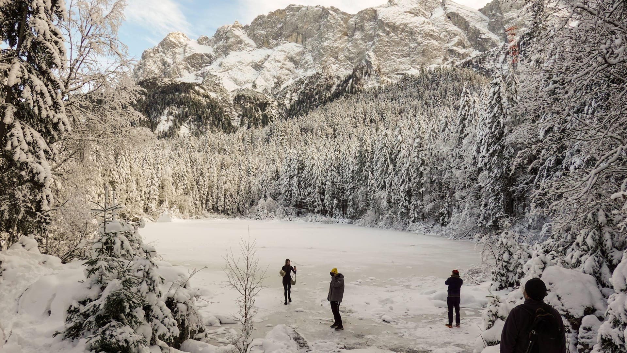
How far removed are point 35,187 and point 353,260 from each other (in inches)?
586

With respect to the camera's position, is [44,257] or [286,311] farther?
[286,311]

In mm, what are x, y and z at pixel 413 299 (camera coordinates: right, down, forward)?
(3329, 4065, 10562)

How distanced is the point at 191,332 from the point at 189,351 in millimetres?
573

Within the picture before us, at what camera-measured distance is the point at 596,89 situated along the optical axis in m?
5.18

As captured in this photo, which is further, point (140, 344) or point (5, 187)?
point (5, 187)

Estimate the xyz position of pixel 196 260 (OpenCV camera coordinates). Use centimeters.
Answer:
(-646, 466, 1764)

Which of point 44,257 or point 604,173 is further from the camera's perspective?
point 44,257

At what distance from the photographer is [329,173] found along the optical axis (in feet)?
183

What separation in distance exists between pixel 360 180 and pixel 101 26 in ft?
145

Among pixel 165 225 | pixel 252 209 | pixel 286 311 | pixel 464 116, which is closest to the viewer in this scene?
pixel 286 311

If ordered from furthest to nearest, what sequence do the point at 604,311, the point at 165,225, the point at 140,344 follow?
the point at 165,225 > the point at 604,311 > the point at 140,344

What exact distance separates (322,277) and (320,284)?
121 centimetres

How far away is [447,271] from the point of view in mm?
14961

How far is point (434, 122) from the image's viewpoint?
43.7 meters

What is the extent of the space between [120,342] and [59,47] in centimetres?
657

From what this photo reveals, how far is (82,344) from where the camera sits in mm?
4336

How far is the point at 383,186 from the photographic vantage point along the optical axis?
44750 mm

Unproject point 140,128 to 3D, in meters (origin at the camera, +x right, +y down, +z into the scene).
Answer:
(-5.53, -1.52, 10.20)

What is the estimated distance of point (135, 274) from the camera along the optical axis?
17.4 feet

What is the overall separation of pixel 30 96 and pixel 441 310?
1142 centimetres

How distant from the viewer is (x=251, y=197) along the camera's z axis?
7375cm

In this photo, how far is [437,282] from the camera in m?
12.7
